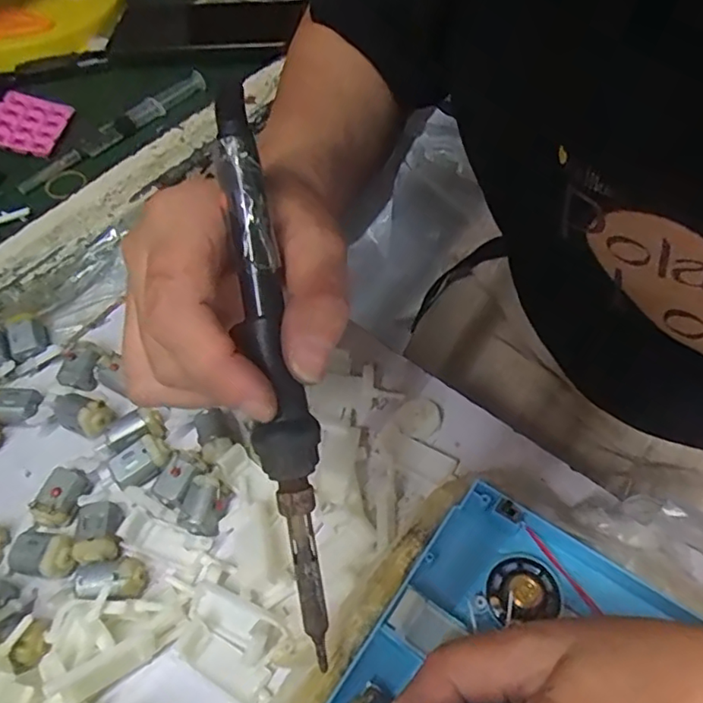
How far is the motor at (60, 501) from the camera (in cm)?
29.0
